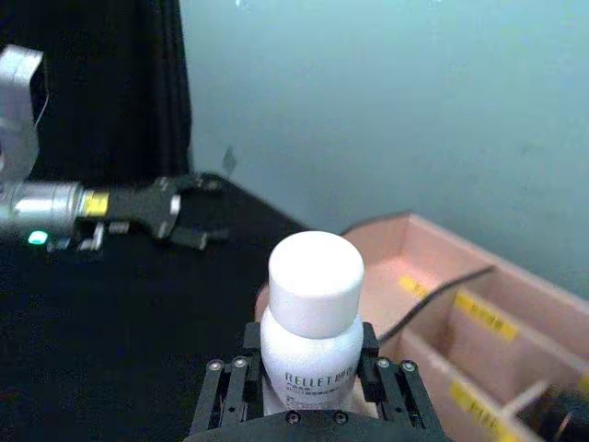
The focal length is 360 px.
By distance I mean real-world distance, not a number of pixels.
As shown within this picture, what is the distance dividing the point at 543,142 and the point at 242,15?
57.2 cm

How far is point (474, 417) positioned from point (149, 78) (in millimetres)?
939

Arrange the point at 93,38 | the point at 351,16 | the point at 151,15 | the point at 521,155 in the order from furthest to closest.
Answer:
the point at 151,15
the point at 93,38
the point at 351,16
the point at 521,155

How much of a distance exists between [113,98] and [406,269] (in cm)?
79.0

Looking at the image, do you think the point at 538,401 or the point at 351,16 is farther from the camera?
the point at 351,16

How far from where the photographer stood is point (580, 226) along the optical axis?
1.098ft

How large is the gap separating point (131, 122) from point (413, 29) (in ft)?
2.37

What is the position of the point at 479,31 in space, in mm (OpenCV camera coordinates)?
(190, -192, 364)

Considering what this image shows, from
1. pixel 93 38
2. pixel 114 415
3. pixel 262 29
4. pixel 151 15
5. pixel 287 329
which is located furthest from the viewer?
pixel 151 15

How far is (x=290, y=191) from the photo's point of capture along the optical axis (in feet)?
2.28

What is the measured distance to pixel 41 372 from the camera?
1.135ft

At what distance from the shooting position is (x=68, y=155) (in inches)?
32.70

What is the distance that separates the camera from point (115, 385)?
338 millimetres

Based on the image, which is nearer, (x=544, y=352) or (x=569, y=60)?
(x=544, y=352)

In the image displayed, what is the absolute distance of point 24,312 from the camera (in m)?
0.42

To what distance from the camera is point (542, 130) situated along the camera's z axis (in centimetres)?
34.1

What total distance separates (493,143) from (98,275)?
514 mm

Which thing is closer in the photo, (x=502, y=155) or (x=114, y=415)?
(x=114, y=415)

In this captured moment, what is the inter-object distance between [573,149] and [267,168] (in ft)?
1.70

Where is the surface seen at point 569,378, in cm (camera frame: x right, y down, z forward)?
(17.8, 10.2, 23.1)

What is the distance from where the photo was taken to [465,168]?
1.346 ft

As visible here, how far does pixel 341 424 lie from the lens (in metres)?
0.10

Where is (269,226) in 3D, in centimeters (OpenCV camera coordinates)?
(-4.2, 1.1, 66.2)
